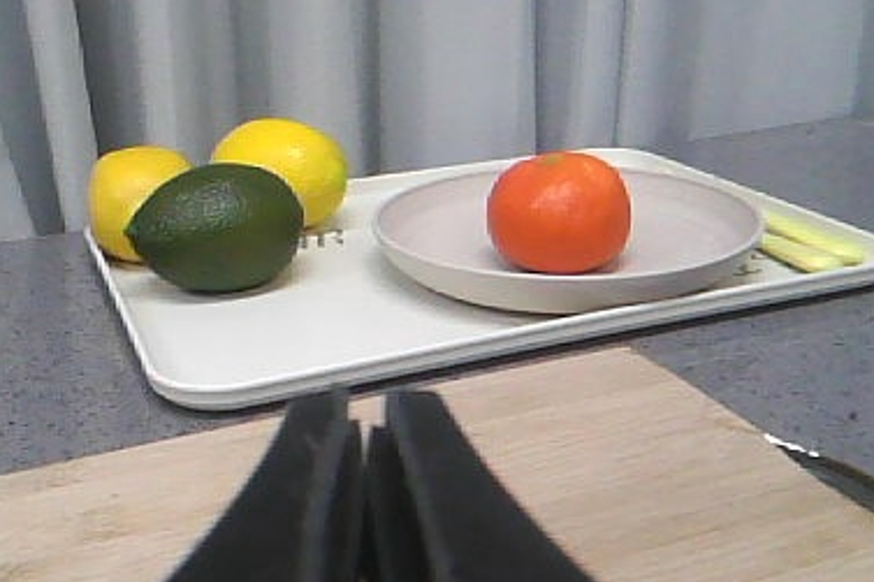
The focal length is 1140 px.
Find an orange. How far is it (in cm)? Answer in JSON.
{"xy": [559, 205], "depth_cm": 54.1}
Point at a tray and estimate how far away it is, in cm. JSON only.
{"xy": [344, 321], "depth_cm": 53.1}
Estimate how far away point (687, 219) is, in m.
0.63
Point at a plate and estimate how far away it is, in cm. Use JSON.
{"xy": [694, 230], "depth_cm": 62.0}
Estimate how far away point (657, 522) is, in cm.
34.4
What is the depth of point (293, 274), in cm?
59.1
